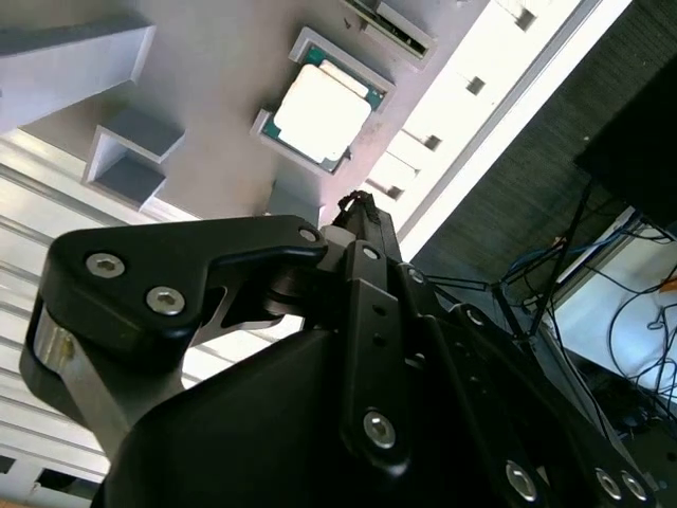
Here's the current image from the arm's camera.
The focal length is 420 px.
Depth-wise, of the cpu at (321,110) and the spot at pixel (106,432), the nearer is the spot at pixel (106,432).
In the real scene, the spot at pixel (430,134) and the cpu at (321,110) are separated by 2.9 inches, point to point.
The camera is separated from the spot at pixel (25,50) by 5.3 inches.
In camera coordinates, the spot at pixel (619,375) has a depth of 55.5 inches.
